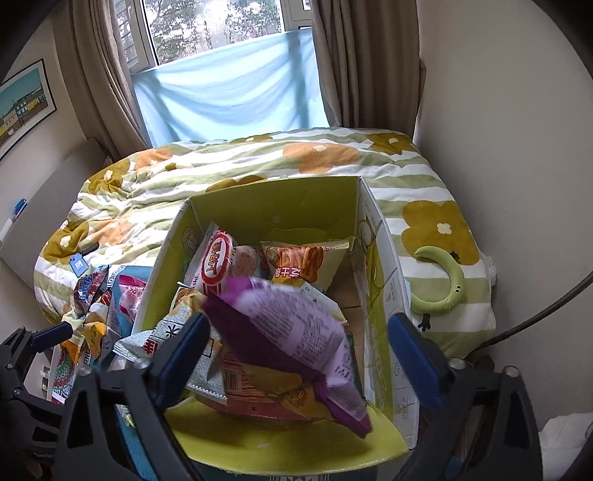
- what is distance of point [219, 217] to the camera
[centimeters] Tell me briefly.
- The camera sees point [219, 217] at a depth of 30.0 centimeters.
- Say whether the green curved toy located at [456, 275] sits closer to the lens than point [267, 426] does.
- no
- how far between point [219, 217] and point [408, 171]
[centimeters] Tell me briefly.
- The Euclidean distance from point [219, 217] to point [408, 171] measures 68.6 centimeters.
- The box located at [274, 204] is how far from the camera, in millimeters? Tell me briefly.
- In this image, the depth of the box located at [274, 204] is roughly 297 millimeters.
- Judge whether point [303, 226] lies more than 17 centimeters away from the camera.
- yes
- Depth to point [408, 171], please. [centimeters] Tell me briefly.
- Point [408, 171] has a depth from the camera of 70.2 centimeters.
